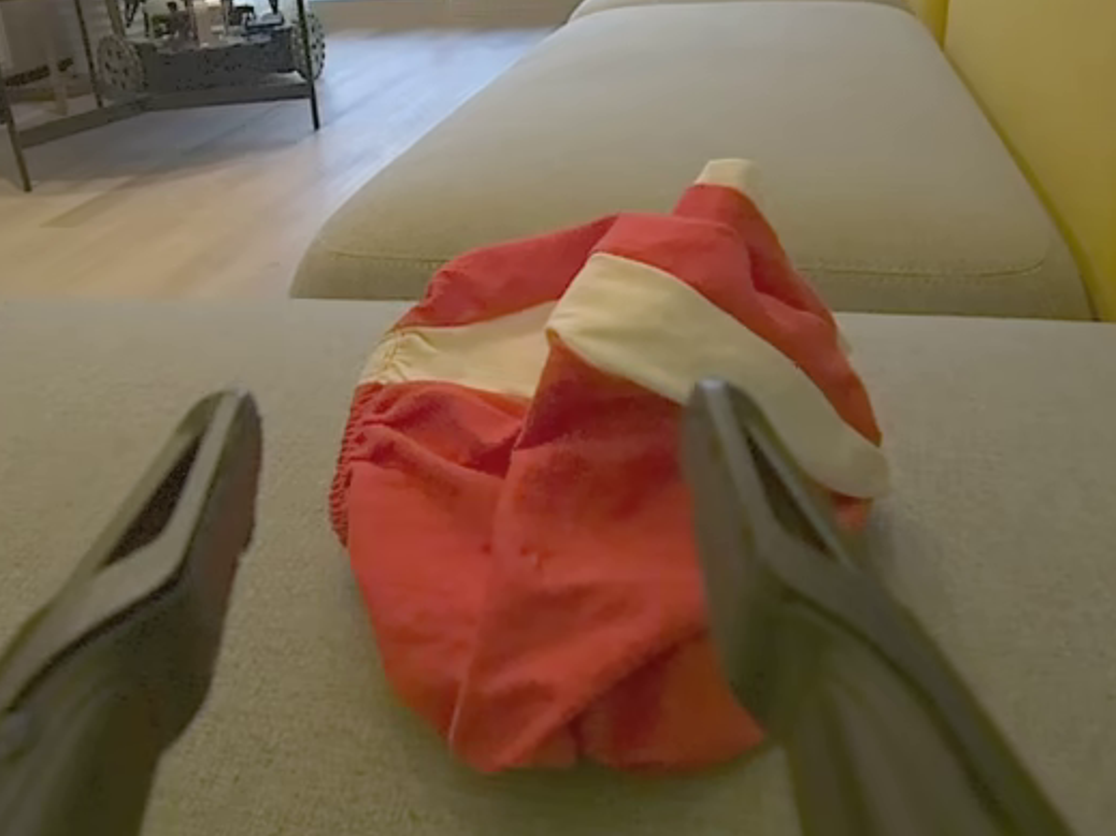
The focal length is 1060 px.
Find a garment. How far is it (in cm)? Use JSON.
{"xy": [506, 493], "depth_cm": 27.0}
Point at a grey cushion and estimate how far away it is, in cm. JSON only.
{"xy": [811, 89], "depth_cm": 106.7}
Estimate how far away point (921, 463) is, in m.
0.376
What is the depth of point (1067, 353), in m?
0.450
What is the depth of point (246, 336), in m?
0.548
